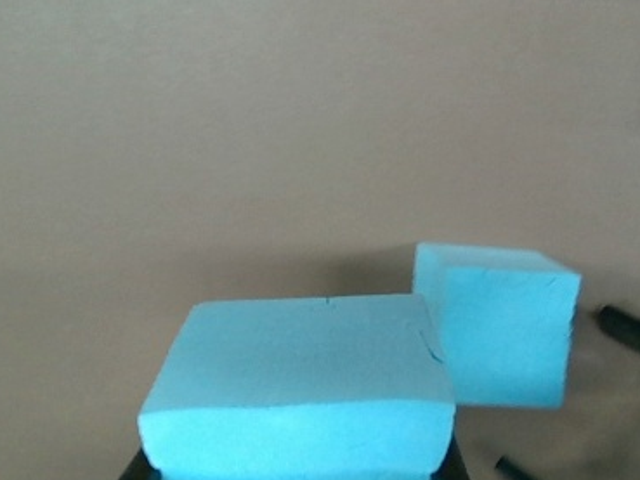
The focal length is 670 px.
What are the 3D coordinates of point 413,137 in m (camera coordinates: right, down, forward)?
(0.046, -0.051, 0.328)

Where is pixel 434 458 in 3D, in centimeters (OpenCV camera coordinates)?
(2.3, 4.4, 13.7)

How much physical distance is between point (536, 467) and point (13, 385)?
27.5 cm

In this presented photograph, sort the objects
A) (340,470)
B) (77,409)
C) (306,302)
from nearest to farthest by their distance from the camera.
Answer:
(340,470) < (306,302) < (77,409)

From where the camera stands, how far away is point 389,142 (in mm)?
329

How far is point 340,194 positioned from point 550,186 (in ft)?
0.350

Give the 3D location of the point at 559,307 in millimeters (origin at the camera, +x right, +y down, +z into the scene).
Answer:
(100, 28, 277)

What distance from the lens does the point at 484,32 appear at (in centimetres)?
32.0

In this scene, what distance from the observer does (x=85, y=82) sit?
0.319 meters

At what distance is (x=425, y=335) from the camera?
16.4 centimetres

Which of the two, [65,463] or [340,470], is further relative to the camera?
[65,463]

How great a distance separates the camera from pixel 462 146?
12.99 inches

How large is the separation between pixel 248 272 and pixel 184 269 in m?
0.032

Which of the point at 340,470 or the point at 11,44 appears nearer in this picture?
the point at 340,470

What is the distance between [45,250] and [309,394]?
0.235 meters

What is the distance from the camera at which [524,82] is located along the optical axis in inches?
12.79

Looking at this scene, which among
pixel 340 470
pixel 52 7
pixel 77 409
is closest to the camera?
pixel 340 470

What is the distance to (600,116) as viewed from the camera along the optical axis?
329 mm

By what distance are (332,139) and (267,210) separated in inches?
1.86

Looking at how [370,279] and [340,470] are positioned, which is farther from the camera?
[370,279]

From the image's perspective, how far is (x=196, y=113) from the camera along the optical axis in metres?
0.323

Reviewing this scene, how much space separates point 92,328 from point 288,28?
17.6cm

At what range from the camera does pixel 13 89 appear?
0.319m
